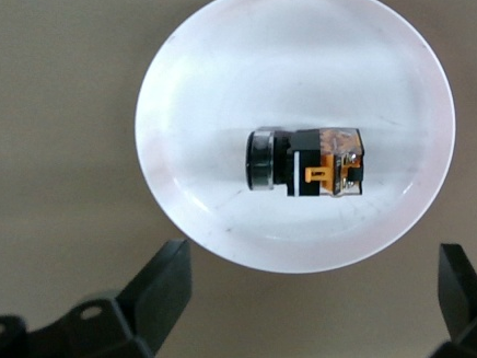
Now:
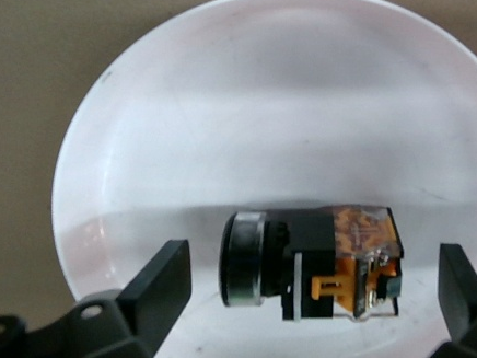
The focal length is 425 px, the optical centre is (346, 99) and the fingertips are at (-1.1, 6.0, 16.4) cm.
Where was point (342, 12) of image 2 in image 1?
out of view
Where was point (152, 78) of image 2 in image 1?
[196, 42]
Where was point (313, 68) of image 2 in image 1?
[304, 33]
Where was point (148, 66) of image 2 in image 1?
[194, 33]
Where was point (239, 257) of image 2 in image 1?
[258, 158]
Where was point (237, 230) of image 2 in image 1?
[256, 139]
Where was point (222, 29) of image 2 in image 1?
[243, 7]
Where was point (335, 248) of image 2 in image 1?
[320, 149]
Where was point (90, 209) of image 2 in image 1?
[155, 131]
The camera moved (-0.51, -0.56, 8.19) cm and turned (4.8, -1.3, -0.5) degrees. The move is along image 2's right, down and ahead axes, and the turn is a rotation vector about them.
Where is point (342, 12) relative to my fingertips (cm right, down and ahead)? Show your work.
Match in image 1: out of view, so can't triangulate
Depth by eye ≈ 15.2 cm
Right of the camera = (x - centre x) * depth / focal length = (342 - 346) * 15.2 / 425 = -0.1 cm
Down from the camera = (y - centre y) * depth / focal length = (12 - 99) * 15.2 / 425 = -3.1 cm
Offset = (right, down, depth) - fingertips = (-0.1, -3.1, 15.2) - (-1.1, 6.0, 16.4) = (1.0, -9.1, -1.2) cm
Between the fingers? no
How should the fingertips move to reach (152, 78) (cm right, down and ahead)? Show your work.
Match in image 1: (196, 42)
Lens distortion: small
Corrected for the turn = (196, 42) rotated by (-4.8, 1.3, 0.5) degrees = (208, 77)
Shift in x = 208 - 152 = 56 px
Pixels from centre = 208 - 346 = -138 px
Depth = (focal length * move right - pixels from centre * move ahead) / shift = (425 * (-0.51) - (-138) * 8.19) / 56 = (-216.75 - (-1130.22)) / 56 = 913.47 / 56 = 16.3 cm
Right of the camera = (x - centre x) * depth / focal length = (152 - 346) * 16.3 / 425 = -7.4 cm
Down from the camera = (y - centre y) * depth / focal length = (78 - 99) * 16.3 / 425 = -0.8 cm
Offset = (right, down, depth) - fingertips = (-7.4, -0.8, 16.3) - (-1.1, 6.0, 16.4) = (-6.3, -6.8, -0.1) cm
Between the fingers? no
